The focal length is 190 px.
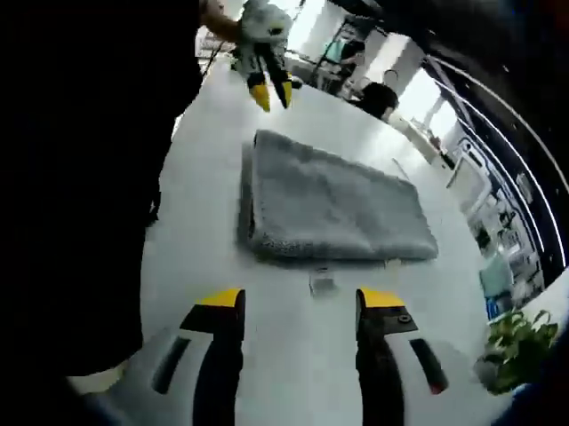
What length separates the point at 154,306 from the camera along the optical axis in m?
0.089

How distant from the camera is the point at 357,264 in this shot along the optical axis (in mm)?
206

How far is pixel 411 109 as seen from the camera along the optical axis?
3.228 metres

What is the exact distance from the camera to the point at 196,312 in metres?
0.076

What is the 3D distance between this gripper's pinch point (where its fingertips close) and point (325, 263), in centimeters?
6.1

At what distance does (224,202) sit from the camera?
0.170 m

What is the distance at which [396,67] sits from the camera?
8.592 ft

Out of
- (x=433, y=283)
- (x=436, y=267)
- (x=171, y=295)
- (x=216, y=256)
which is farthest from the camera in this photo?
(x=436, y=267)

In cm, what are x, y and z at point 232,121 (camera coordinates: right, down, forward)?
(-9.4, -12.8, 25.2)

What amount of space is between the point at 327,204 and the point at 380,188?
0.499 ft

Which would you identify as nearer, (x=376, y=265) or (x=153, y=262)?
(x=153, y=262)

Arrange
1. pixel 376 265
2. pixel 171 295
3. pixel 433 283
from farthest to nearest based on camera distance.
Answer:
1. pixel 433 283
2. pixel 376 265
3. pixel 171 295

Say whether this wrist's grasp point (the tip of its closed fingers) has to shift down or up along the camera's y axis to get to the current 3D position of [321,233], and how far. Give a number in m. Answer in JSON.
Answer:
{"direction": "up", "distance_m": 0.027}

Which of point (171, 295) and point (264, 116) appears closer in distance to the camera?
point (171, 295)

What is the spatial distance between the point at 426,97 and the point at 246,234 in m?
4.790

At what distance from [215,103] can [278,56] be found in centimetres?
12.9

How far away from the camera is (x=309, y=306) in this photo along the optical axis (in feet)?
0.490

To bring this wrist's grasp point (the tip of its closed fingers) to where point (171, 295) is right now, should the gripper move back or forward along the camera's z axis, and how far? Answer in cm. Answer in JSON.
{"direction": "back", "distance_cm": 2.7}

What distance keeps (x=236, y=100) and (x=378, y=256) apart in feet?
1.132

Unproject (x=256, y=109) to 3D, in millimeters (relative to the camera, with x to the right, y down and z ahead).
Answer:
(-70, -175, 306)

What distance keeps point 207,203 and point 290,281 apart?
0.337 feet

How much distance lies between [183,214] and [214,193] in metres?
0.038

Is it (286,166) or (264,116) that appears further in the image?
(264,116)

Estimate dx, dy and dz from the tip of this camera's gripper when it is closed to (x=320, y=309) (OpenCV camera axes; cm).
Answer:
(1.2, 4.0, 2.4)

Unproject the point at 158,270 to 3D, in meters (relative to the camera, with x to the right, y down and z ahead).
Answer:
(-0.101, 0.048, 0.106)

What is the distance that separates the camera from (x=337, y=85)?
75.33 inches

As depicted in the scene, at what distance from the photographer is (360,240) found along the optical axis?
208mm
